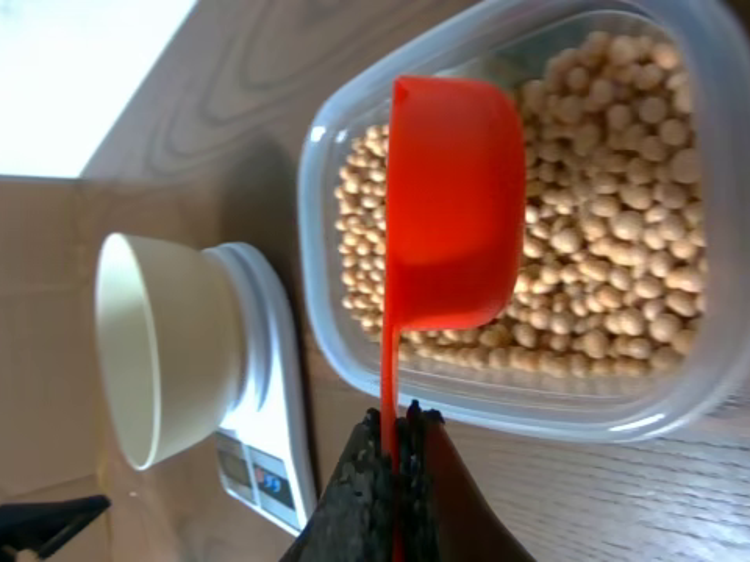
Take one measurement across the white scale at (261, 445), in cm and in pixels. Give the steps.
True size ≈ 21.7 cm
Edges: (237, 244), (272, 519)
Size in pixels = √((272 - 237)² + (519 - 244)²) = 277 px
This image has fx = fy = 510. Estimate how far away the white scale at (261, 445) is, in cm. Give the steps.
Depth = focal length · true size / size in pixels = 510 · 21.7 / 277 = 40.0 cm
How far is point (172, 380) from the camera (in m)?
0.301
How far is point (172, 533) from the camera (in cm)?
67.1
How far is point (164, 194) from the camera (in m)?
0.587
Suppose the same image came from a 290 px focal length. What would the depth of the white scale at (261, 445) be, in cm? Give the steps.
Depth = focal length · true size / size in pixels = 290 · 21.7 / 277 = 22.7 cm
